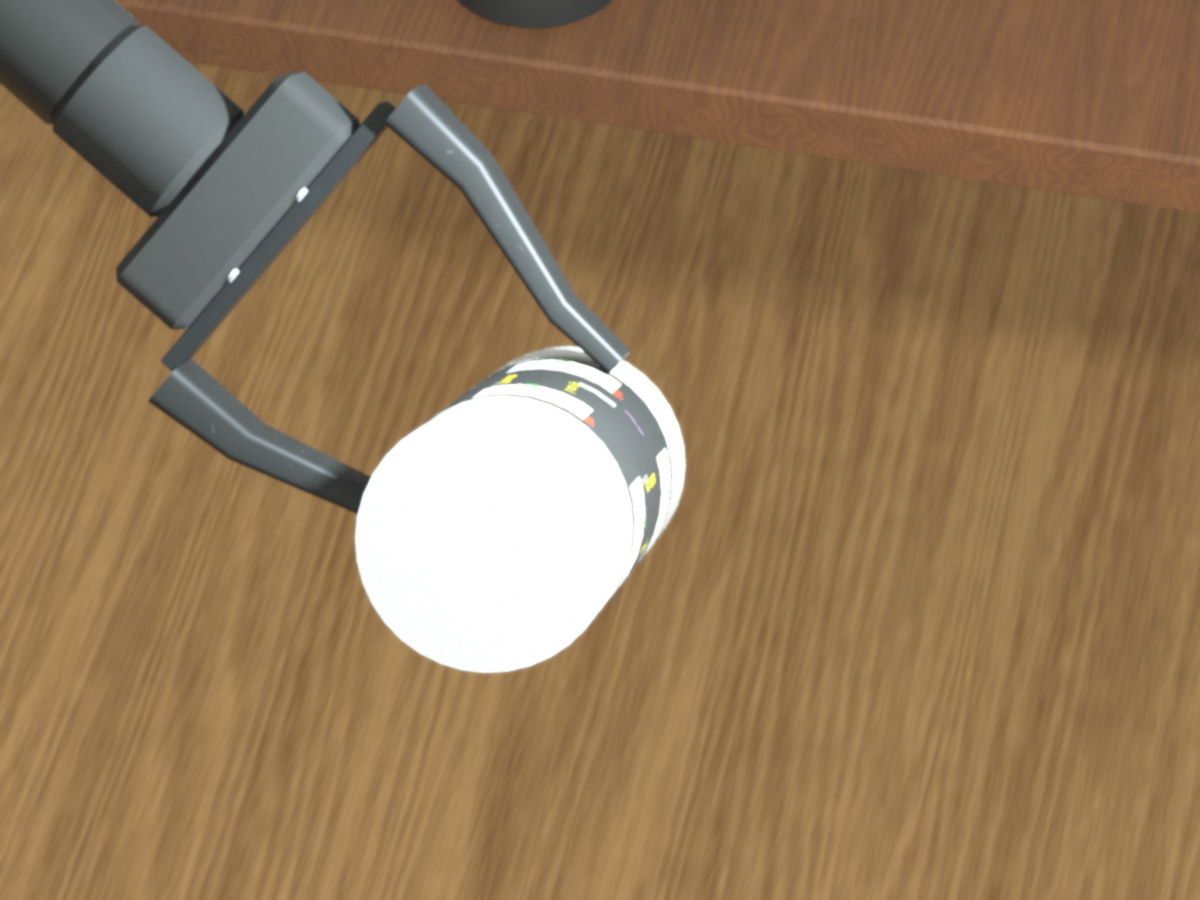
Operator: How far apart, point to point, are the bottle at pixel (519, 510) and point (589, 490) in m? Format: JSON
Robot: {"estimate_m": 0.02}
Operator: What is the distance between point (126, 113) and point (841, 385), measured point to point in m? Format: JSON
Robot: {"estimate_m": 1.56}
Operator: What depth does the camera see point (547, 128) at in m? Format: JSON
Robot: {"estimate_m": 3.28}
Operator: Is point (126, 113) further away from the camera than point (828, 822)? Format: JSON
Robot: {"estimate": false}
